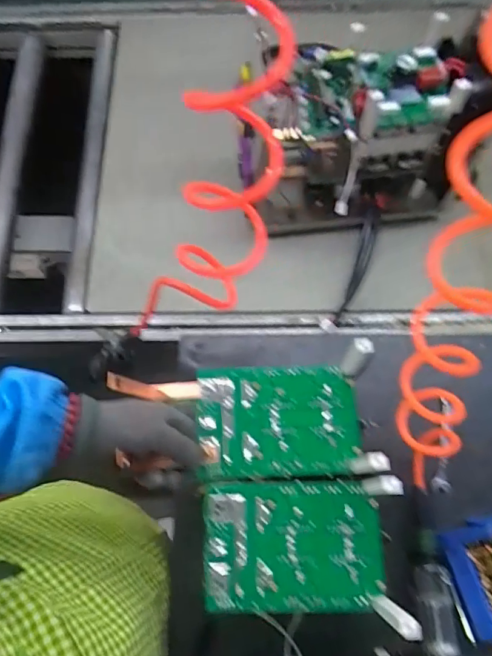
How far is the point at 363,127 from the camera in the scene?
1.793 feet

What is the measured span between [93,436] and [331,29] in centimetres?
87.8

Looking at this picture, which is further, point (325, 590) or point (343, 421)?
point (343, 421)

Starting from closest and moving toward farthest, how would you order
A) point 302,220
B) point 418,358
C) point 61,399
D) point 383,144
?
point 61,399
point 418,358
point 383,144
point 302,220

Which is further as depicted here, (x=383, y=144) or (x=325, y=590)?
(x=383, y=144)

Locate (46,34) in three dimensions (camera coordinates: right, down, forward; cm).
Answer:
(-39.5, -57.9, 92.5)

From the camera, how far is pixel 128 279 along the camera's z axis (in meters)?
0.687

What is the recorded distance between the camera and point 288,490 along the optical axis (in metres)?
0.444

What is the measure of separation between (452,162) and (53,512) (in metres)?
0.546

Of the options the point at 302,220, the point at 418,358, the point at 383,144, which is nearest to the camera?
the point at 418,358

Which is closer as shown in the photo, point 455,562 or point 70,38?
point 455,562

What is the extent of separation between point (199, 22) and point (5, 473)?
0.891 m

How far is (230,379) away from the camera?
48.4 cm

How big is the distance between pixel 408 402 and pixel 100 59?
896 millimetres

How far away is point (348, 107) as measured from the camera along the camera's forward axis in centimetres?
53.4

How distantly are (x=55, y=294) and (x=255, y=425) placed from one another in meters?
0.756

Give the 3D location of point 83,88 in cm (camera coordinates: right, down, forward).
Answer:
(-34.2, -50.3, 97.8)

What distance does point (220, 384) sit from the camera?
0.482 m

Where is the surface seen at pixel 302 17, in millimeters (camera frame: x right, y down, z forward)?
(105, -578, 868)

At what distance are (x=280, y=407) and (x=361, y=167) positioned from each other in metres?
0.348

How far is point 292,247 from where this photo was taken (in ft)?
2.306

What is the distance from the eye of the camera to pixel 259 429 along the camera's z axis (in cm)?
46.7

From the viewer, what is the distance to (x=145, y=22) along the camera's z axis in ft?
2.946
